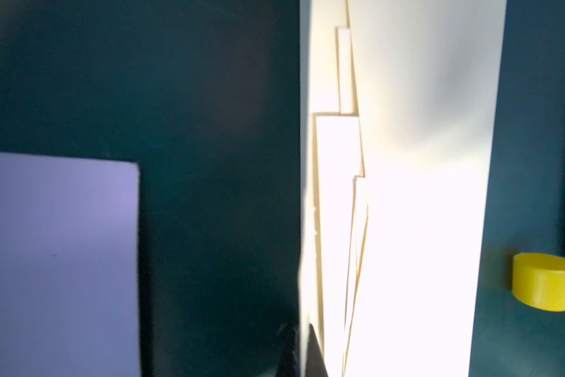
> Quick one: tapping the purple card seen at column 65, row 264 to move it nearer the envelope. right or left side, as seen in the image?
left
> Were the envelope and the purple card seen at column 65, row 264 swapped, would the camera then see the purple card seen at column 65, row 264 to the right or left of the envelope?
right
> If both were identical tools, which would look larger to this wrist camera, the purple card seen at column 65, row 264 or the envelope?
the purple card
